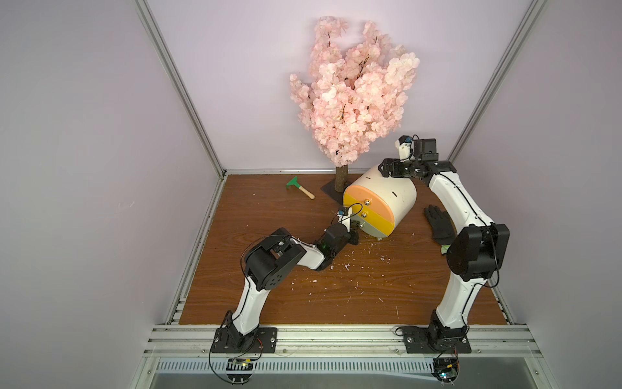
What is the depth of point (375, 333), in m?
0.778
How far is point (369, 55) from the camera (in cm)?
72.4
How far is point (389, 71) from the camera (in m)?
0.621
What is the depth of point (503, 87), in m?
0.879
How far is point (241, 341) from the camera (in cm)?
63.8
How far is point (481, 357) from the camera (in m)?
0.732
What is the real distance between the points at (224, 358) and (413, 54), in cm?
102.9
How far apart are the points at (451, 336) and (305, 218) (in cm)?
65.1
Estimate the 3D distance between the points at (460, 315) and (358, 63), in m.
0.781
